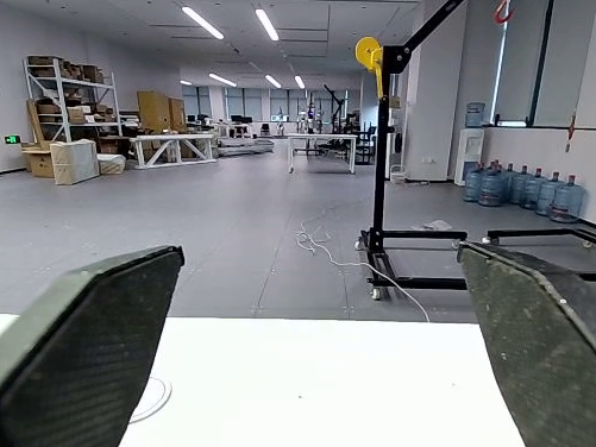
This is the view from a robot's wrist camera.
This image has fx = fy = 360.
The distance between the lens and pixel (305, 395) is 311 mm.
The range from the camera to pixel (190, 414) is 293 mm.
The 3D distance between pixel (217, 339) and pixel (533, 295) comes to 368 mm.
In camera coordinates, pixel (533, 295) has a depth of 68 mm.
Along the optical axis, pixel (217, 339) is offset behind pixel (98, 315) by 324 mm.
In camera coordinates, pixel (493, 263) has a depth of 82 mm.
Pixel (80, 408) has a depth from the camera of 62 mm.
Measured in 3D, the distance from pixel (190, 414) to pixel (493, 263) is 288 mm.
